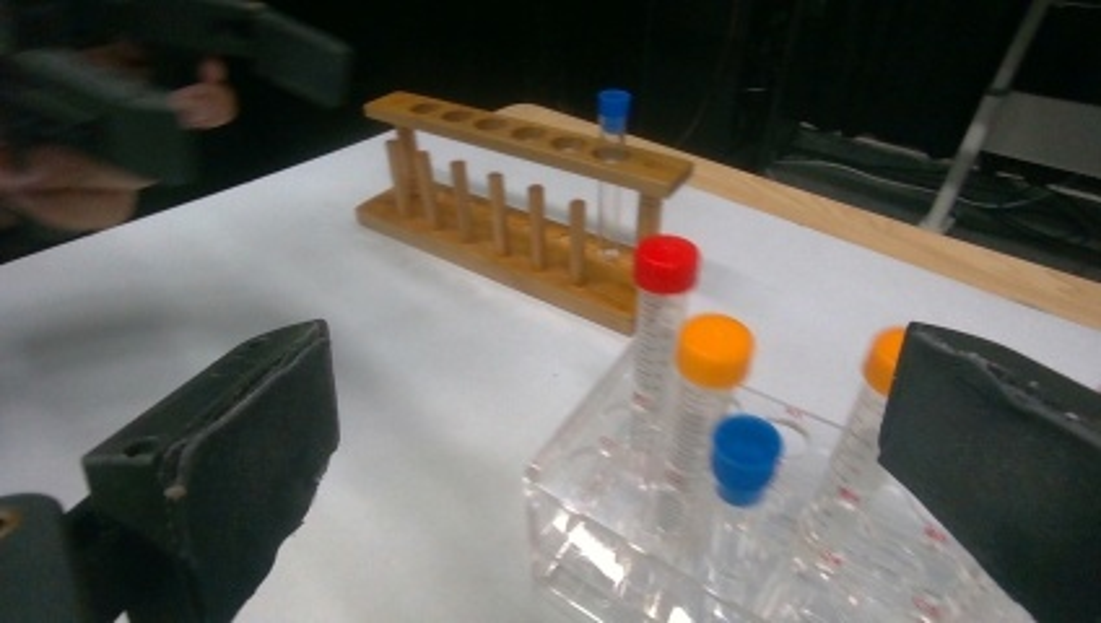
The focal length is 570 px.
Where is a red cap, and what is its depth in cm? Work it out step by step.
Location: (666, 255)
Endpoints: (634, 263), (697, 263)
Span in the image = 697 - 634 = 63 px
Actual span ≈ 1.9 cm
Depth = focal length · actual span / span in the image = 570 · 1.9 / 63 = 17.2 cm
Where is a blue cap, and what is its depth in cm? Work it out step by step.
Location: (746, 447)
Endpoints: (746, 416), (746, 504)
Span in the image = 504 - 416 = 88 px
Actual span ≈ 2.1 cm
Depth = focal length · actual span / span in the image = 570 · 2.1 / 88 = 13.6 cm
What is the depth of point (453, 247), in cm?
38.8
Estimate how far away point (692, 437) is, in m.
0.18
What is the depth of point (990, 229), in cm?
153.8
